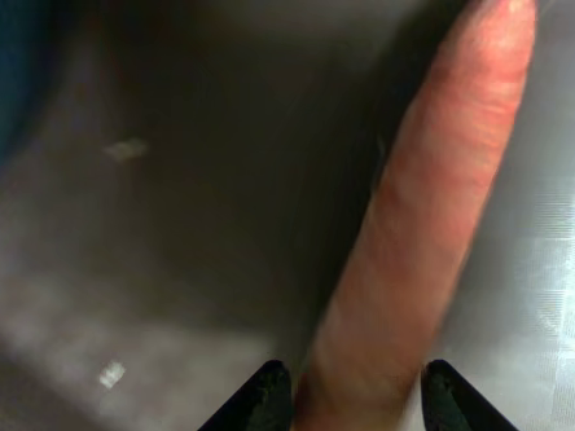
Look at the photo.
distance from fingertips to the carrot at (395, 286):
3 cm.
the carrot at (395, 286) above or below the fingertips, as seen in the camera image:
Above.
